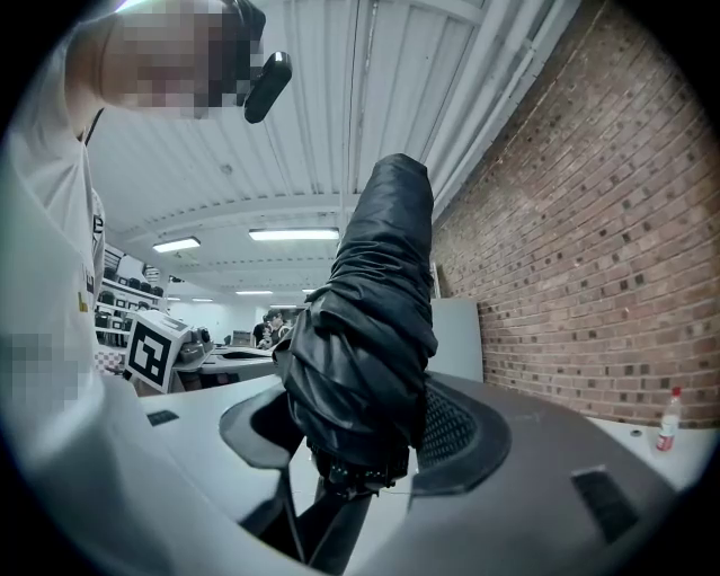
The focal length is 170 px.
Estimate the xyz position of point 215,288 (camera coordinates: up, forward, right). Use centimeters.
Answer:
(-0.3, 391.4, -402.5)

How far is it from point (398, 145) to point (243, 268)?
4046mm

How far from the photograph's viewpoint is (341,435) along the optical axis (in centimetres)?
6.3

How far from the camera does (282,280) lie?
4.093 m

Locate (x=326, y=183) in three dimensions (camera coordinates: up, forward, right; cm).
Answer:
(121.6, 176.8, -39.3)

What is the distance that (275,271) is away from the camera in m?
3.738

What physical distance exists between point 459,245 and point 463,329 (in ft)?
2.733

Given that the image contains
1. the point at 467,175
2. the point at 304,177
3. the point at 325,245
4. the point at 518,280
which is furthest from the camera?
the point at 325,245

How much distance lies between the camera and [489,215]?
106.2cm

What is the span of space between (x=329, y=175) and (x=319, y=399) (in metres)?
2.078

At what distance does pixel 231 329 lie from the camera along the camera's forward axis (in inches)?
162.03

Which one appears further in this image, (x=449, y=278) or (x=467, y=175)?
(x=449, y=278)

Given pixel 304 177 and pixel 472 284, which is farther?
pixel 304 177

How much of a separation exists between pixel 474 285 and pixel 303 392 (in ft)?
5.216

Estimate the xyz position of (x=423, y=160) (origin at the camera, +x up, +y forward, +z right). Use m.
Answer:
(1.323, 1.459, 0.654)

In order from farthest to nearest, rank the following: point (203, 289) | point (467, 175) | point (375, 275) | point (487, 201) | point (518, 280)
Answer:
1. point (203, 289)
2. point (467, 175)
3. point (487, 201)
4. point (518, 280)
5. point (375, 275)

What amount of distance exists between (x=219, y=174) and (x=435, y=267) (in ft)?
8.826

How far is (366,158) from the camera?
1479mm

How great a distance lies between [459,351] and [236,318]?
5236mm

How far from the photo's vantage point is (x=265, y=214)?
1.909 metres

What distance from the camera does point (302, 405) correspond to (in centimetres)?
6.9

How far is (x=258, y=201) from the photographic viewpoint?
1.851m

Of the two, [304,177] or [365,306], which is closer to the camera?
[365,306]
